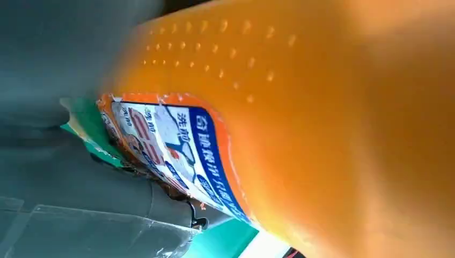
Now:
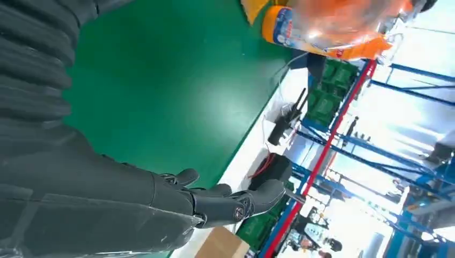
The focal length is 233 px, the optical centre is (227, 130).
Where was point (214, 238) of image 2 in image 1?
out of view
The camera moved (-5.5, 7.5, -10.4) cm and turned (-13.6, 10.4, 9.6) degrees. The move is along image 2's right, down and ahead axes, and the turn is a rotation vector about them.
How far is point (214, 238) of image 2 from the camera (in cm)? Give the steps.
Same point in image 1: out of view, so can't triangulate
Estimated depth ~ 87.8 cm
